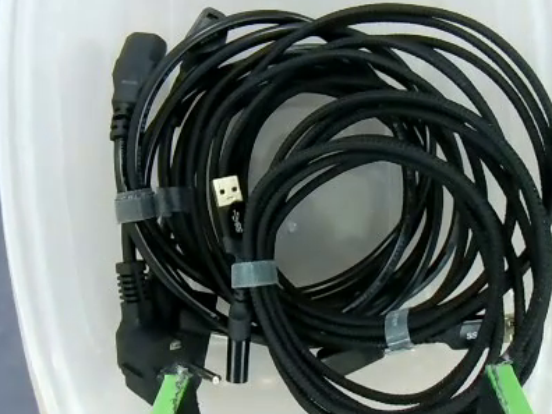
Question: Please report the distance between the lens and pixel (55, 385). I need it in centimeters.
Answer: 17.3

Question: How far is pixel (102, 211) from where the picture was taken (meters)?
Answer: 0.268

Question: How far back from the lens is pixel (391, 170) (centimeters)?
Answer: 26.9

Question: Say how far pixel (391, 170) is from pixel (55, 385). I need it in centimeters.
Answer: 19.7

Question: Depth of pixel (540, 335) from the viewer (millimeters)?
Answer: 167

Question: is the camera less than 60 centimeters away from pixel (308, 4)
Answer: yes

